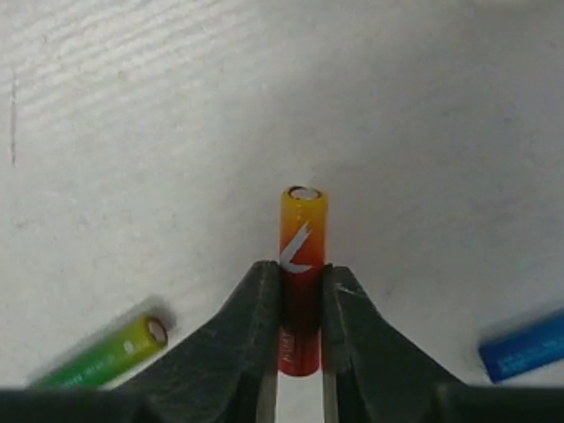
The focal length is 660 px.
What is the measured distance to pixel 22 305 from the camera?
0.17m

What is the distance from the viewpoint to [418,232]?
0.517 feet

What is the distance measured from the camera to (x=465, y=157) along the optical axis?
15.1cm

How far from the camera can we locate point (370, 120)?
150 millimetres

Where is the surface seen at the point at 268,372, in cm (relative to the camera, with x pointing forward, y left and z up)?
(9.6, 0.2, -2.3)

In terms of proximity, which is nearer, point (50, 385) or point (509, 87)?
point (509, 87)

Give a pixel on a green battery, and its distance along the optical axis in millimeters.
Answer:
[110,352], 162 millimeters

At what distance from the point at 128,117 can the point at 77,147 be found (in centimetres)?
1.4

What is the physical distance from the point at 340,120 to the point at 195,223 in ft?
0.14

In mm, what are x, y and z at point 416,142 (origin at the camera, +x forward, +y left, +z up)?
(151, -31, 16)

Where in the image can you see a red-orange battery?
[303, 240]

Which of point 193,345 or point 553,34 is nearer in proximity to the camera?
point 193,345

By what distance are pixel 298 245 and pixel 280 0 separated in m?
0.05

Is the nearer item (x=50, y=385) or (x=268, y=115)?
(x=268, y=115)

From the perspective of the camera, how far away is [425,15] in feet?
0.46

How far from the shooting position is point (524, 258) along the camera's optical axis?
158 millimetres

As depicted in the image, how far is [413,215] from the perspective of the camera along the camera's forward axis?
0.16 metres

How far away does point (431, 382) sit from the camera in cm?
8.0
